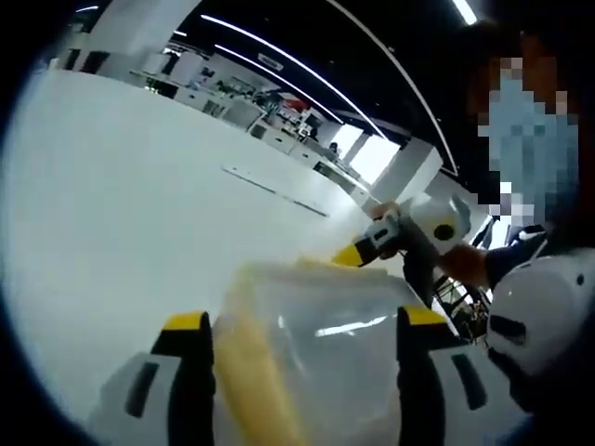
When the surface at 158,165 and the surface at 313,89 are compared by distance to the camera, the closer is the surface at 158,165.
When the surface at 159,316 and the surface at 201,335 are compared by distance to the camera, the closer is the surface at 201,335.
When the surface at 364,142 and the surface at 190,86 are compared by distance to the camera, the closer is the surface at 190,86.
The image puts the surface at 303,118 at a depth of 5.00m.
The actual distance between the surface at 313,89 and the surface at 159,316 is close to 6.19m.
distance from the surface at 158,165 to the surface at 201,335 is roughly 0.27m
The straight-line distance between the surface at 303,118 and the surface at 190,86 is 3.95m.
